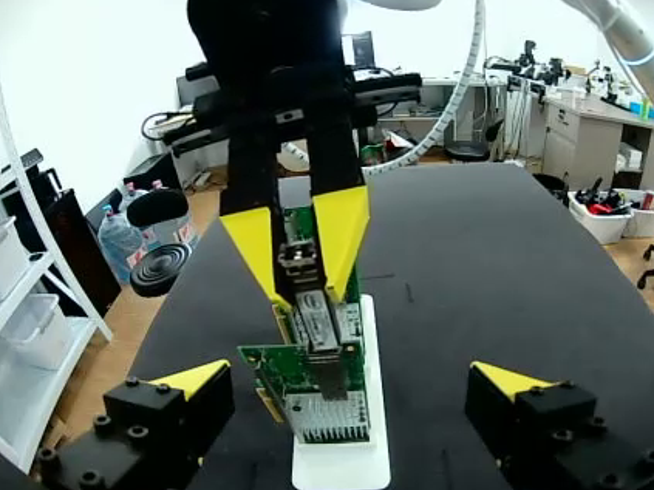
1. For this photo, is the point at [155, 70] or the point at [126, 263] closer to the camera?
the point at [126, 263]
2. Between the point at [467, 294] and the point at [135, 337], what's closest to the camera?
the point at [467, 294]
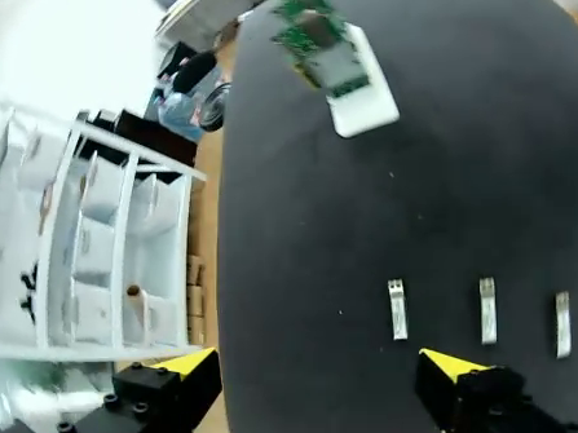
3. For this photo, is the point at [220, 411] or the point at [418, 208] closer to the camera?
the point at [418, 208]
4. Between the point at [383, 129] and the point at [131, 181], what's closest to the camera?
the point at [383, 129]
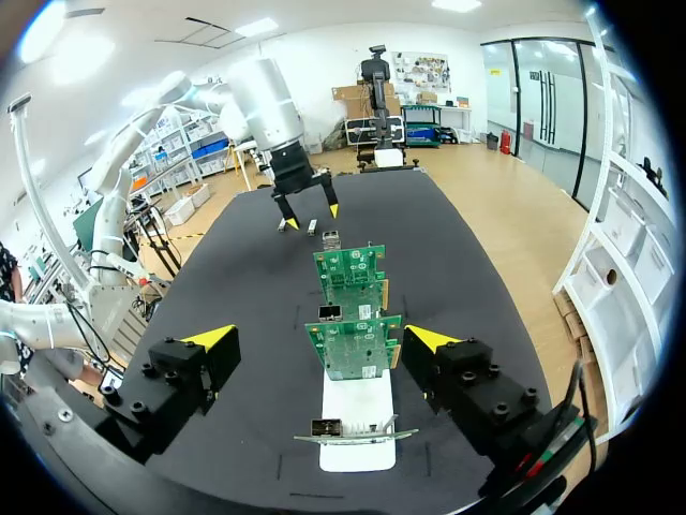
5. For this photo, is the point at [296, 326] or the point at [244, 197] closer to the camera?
the point at [296, 326]
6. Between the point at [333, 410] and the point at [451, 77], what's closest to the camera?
the point at [333, 410]
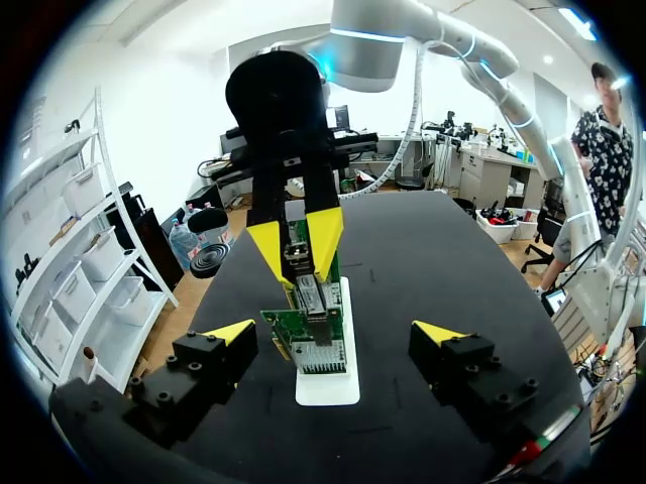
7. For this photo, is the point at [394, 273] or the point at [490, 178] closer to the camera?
the point at [394, 273]
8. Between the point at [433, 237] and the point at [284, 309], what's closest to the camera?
the point at [284, 309]
